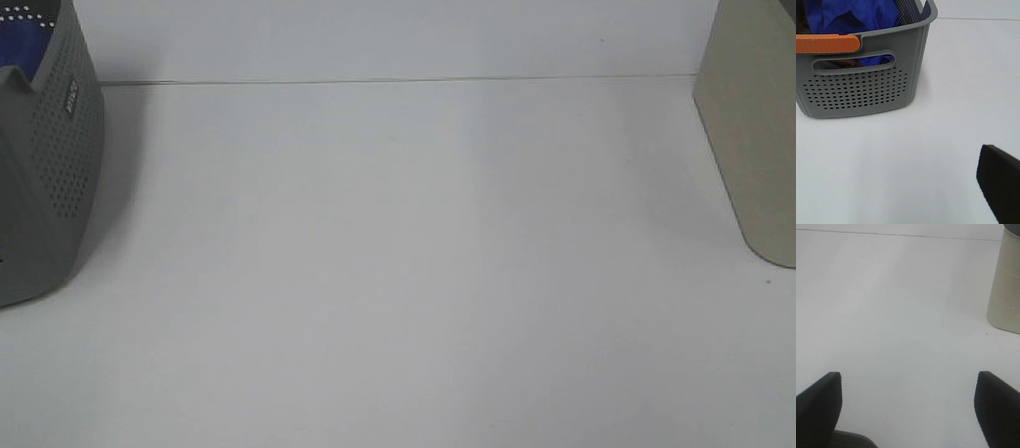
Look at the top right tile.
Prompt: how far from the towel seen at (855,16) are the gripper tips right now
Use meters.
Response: 0.408 meters

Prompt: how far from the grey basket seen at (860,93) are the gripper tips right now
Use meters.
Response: 0.278 meters

